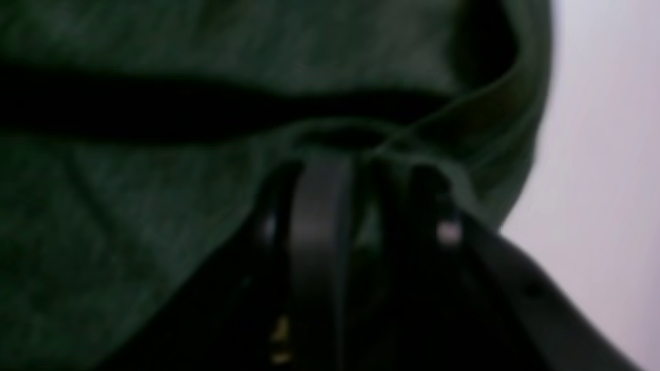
The z-distance from the camera to point (x=644, y=139) is 15.7 centimeters.
Looking through the camera, point (x=650, y=81) is about 15.9 centimeters away.
The depth of point (x=626, y=281) is 15.3 centimeters.
Of the two, point (x=560, y=332) and point (x=463, y=49), the one nearest the camera is point (x=560, y=332).
The vector from point (x=650, y=81) to point (x=626, y=281) has a length of 5.9 centimeters.
Along the camera's viewing axis, point (x=570, y=249) is 15.1 centimeters out.
In the real scene, point (x=463, y=49) and point (x=570, y=249) are separated by 6.4 centimeters, point to point.
